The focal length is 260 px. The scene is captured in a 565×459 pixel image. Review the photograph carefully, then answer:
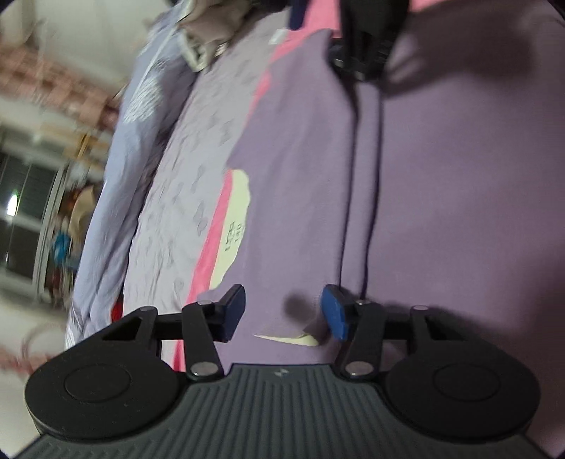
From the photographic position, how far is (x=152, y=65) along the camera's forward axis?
2.377 feet

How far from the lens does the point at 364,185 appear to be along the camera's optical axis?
6.18 inches

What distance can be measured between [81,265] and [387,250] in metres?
0.87

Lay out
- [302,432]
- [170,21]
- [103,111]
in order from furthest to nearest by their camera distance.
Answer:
[103,111] → [170,21] → [302,432]

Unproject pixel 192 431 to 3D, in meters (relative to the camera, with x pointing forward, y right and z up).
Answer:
(0.039, -0.018, -0.040)

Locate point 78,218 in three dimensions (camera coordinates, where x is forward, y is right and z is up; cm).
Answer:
(120.6, -121.6, 7.4)

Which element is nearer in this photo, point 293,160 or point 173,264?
point 293,160

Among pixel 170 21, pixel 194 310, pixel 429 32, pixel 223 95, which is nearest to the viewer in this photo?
pixel 194 310

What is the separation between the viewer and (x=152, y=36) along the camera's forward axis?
859 millimetres

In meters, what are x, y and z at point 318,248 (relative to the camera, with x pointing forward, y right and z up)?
(0.165, 0.022, -0.011)

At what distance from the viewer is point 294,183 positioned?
0.663 feet

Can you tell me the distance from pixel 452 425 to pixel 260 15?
2.765 ft

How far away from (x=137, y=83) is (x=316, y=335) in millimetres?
1065

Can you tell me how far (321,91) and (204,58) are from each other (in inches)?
26.93

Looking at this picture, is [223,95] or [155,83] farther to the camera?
[155,83]

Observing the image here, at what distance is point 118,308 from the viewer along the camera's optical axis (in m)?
0.64

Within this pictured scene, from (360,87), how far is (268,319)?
7.50 inches

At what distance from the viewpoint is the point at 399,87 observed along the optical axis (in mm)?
161

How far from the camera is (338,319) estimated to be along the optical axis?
0.11 meters

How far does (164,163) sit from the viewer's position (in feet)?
2.30

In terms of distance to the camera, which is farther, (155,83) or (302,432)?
(155,83)

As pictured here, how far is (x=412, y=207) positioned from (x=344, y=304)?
69mm

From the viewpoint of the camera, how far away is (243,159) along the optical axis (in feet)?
0.97
